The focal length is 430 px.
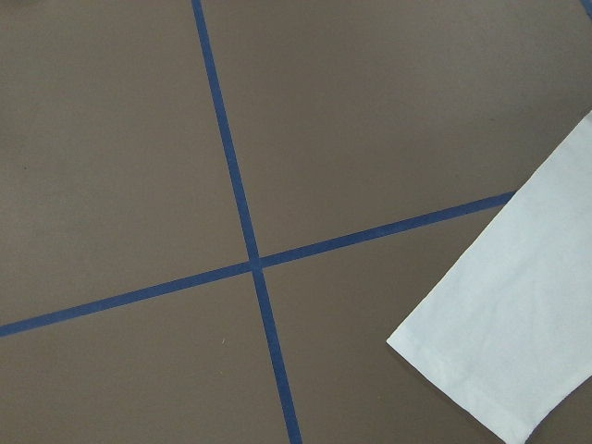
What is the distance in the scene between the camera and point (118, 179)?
432 mm

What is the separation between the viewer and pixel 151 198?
1.392 feet

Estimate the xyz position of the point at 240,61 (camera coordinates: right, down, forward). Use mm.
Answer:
(-59, -174, 459)

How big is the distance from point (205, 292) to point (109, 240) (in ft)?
0.362

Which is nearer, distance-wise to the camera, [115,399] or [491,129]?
[115,399]

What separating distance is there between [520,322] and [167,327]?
0.309 meters

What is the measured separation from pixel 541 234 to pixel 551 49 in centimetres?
19.8

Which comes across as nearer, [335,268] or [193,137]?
[335,268]

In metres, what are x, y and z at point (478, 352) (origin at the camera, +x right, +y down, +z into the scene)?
(0.154, 0.109, 0.364)

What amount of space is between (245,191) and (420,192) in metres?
0.167

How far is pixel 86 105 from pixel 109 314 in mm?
224

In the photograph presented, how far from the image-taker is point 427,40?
44.9cm

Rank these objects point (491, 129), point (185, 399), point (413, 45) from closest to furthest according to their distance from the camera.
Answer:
point (185, 399)
point (491, 129)
point (413, 45)

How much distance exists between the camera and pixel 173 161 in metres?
0.433

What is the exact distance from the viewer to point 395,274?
1.271 ft

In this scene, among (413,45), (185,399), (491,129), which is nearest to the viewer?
(185,399)

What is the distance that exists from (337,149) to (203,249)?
0.161 m

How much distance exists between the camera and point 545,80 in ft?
1.402

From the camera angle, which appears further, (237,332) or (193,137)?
(193,137)

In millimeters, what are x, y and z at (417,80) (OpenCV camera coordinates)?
(123, -147, 438)

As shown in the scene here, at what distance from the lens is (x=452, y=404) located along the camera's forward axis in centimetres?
35.6

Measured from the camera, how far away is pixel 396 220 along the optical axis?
0.401 metres

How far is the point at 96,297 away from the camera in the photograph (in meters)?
0.402
